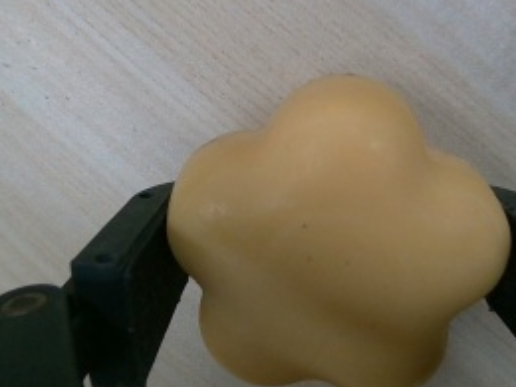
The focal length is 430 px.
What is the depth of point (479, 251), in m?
0.07
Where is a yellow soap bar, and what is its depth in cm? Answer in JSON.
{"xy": [338, 227], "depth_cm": 6.6}
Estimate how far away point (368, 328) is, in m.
0.07
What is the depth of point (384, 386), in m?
0.07
